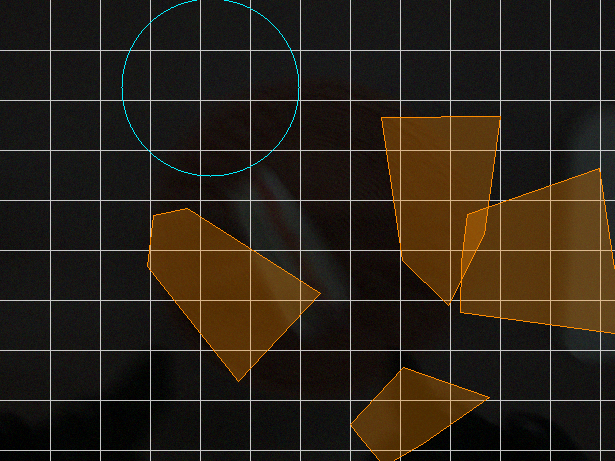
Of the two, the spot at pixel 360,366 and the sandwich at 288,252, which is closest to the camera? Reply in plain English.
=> I'd say the sandwich at 288,252.
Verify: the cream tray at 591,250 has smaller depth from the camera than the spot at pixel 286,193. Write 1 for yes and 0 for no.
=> 0
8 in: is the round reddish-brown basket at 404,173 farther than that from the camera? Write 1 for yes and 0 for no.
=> 1
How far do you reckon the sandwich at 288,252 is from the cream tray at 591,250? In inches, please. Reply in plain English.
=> approx 12.9 in
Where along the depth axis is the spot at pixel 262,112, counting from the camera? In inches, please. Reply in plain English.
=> Maybe 12.4 in.
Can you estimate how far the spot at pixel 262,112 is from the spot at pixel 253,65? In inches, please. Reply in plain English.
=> Somewhere around 2.6 in.
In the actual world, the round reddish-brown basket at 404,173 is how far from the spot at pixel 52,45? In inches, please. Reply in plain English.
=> My estimate is 13.7 in.
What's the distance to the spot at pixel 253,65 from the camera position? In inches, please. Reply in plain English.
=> Maybe 13.7 in.
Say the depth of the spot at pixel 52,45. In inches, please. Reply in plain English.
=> The camera is 13.4 in from the spot at pixel 52,45.
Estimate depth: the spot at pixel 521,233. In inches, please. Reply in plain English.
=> Roughly 15.2 in.
